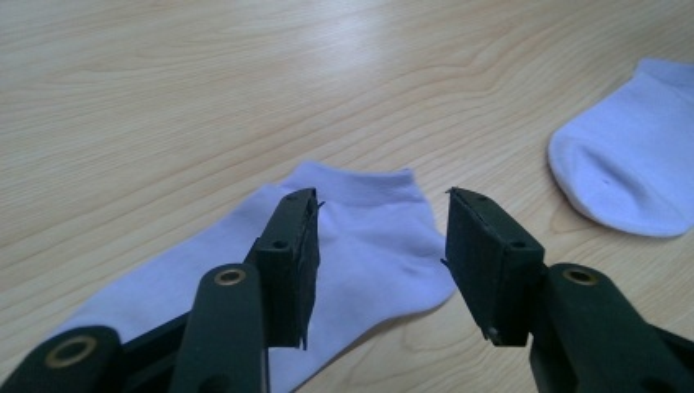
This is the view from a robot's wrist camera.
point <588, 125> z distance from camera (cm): 22.0
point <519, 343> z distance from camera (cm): 7.7
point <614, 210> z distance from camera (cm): 18.6
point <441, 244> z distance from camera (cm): 16.9
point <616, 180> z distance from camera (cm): 19.7
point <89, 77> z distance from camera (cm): 21.8
